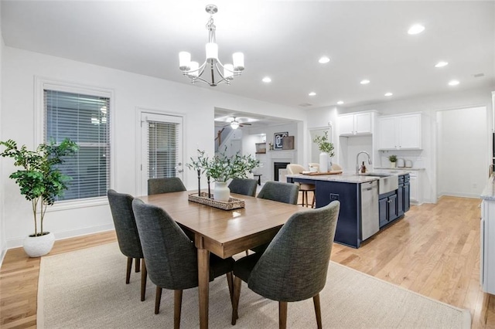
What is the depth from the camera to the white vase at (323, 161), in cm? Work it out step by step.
Edge pixels: (324, 152), (323, 172)
True size across the view ≈ 32.6 cm
Size in the image = √((324 - 323)² + (172 - 152)²) = 20 px
Focal length ≈ 240 px
Distance from the camera = focal length × true size / size in the image = 240 × 32.6 / 20 = 391.2 cm
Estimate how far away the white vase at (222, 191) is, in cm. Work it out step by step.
Edge pixels: (221, 181), (221, 201)
True size across the view ≈ 17.8 cm
Size in the image = 201 - 181 = 20 px
Distance from the camera = focal length × true size / size in the image = 240 × 17.8 / 20 = 213.6 cm
